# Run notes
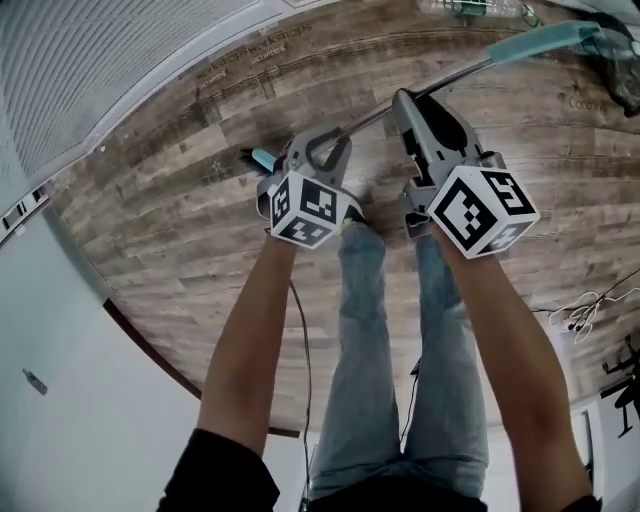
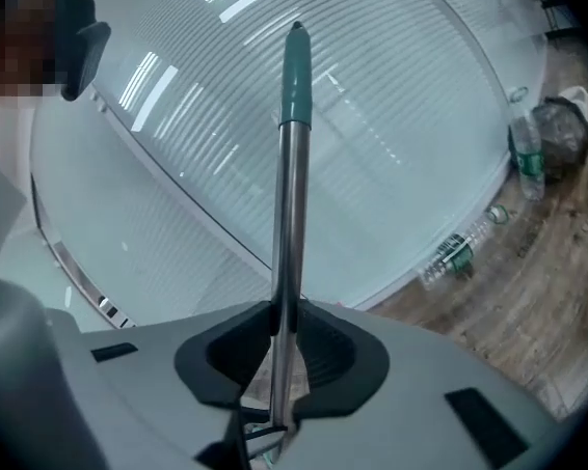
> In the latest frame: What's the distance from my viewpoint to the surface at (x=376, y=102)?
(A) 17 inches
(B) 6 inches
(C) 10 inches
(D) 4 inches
C
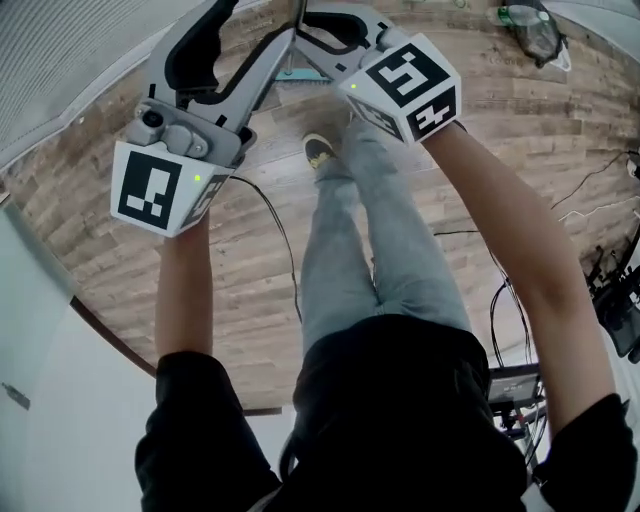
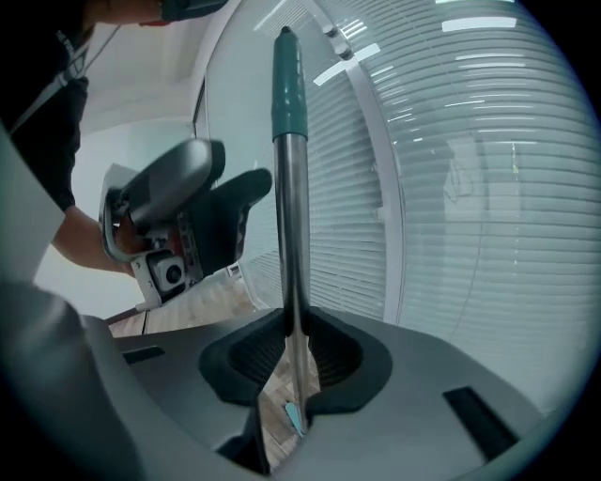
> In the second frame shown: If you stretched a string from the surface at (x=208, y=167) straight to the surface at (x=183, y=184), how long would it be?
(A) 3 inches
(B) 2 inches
A
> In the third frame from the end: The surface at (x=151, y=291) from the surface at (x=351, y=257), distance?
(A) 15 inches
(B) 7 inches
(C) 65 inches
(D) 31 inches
D
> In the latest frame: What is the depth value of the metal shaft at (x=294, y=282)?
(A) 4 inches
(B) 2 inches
A
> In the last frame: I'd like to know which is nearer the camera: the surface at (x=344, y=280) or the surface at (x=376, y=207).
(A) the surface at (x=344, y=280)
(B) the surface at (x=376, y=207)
B
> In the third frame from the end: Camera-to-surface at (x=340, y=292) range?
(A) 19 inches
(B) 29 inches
A
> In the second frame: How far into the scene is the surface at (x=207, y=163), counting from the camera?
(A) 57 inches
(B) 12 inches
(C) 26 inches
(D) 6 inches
B
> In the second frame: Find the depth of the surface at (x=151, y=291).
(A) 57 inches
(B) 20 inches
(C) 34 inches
B
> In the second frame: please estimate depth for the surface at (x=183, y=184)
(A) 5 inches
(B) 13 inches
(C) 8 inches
B
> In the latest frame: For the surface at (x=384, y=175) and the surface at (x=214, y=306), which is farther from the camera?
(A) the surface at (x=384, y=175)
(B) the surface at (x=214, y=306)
B
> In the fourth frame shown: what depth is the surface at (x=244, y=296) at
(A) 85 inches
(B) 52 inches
B
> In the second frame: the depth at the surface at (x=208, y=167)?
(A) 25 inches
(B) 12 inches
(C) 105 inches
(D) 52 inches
B
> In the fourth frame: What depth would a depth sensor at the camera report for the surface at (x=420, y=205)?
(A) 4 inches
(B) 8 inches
B
